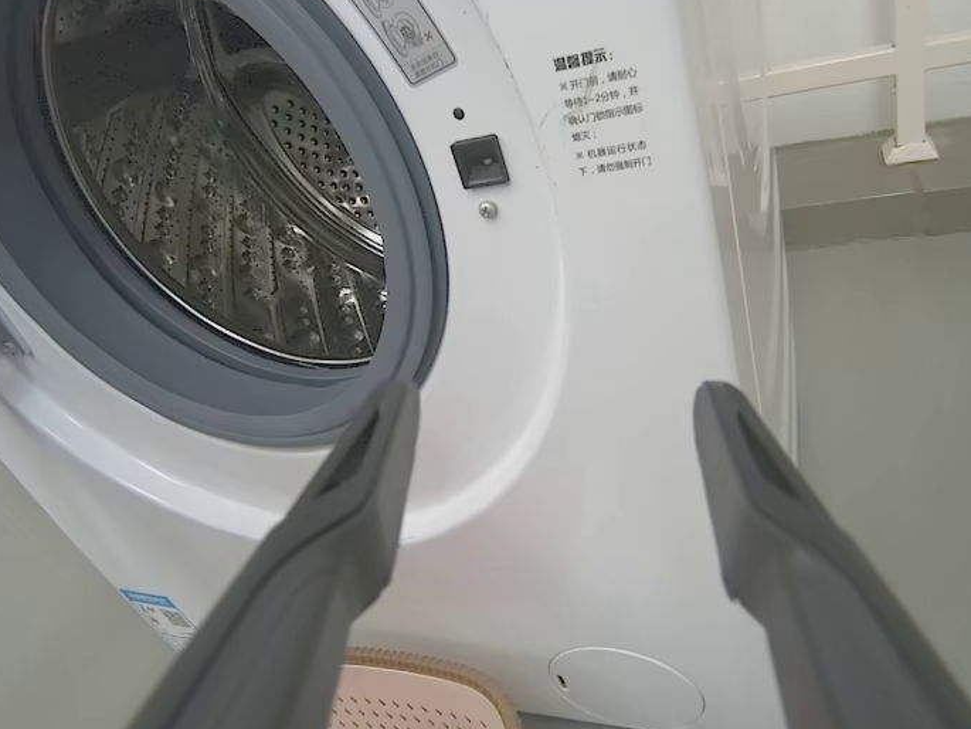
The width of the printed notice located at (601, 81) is 1.1 inches.
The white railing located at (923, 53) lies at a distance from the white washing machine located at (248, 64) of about 31.1 inches.
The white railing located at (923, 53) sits 33.9 inches from the camera.
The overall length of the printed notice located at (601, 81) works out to 1.8 inches.
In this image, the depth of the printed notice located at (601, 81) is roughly 9.4 inches.
